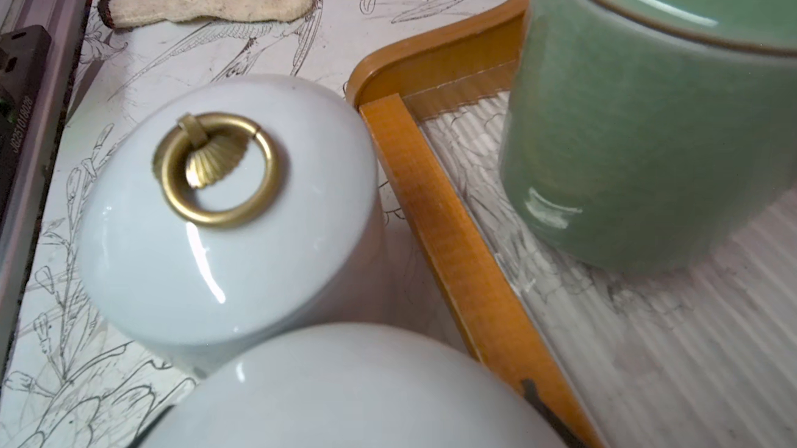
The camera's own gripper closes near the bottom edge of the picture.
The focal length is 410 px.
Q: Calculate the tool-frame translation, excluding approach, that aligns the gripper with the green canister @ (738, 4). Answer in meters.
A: The gripper should go 0.068 m right and 0.083 m up.
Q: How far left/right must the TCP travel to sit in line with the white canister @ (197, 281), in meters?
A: 0.031 m left, more or less.
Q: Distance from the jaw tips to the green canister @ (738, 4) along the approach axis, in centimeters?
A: Something like 1.8 cm.
